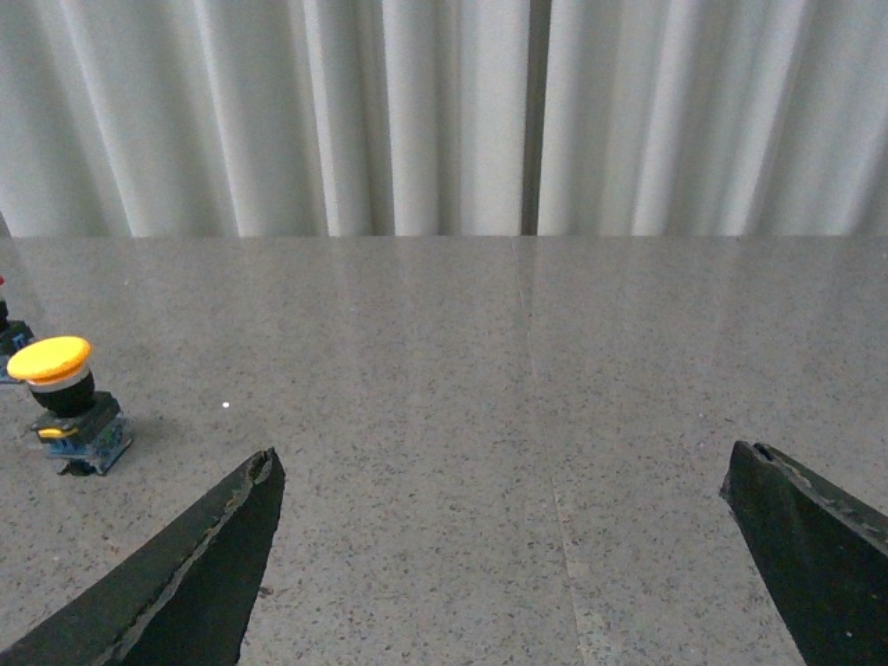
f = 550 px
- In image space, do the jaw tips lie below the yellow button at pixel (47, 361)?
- yes
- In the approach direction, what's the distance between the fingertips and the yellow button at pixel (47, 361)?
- 17.0 centimetres
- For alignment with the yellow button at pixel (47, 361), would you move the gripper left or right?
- left
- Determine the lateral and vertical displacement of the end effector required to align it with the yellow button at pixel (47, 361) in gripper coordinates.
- left 21.9 centimetres / down 8.6 centimetres
